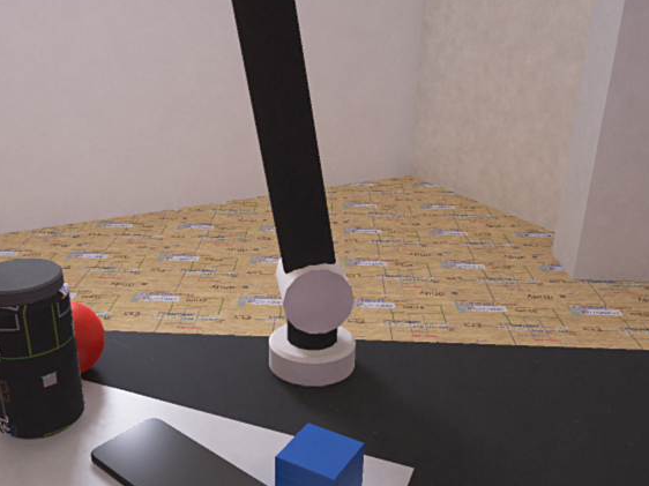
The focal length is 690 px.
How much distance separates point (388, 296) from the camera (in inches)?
97.61

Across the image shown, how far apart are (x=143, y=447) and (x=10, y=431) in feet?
0.417

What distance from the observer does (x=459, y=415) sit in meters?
0.677

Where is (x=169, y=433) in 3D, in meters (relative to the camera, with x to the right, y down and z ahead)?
(-0.143, 0.175, 0.616)

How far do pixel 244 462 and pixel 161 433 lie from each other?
8.4 centimetres

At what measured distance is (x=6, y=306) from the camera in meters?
0.562

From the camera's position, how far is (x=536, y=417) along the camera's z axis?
67.8 cm

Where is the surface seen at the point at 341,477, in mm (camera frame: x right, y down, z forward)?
(13, 177, 514)

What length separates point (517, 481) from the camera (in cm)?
58.8

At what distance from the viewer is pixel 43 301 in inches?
22.69

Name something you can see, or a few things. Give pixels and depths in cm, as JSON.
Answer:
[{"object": "jar", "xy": [28, 346], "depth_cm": 57.5}, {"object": "phone", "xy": [183, 479], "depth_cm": 55.9}, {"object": "block", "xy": [319, 477], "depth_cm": 50.9}]

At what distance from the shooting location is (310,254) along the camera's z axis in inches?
26.67

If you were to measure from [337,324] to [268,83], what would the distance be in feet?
0.812

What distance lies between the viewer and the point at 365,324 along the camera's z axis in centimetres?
226.4
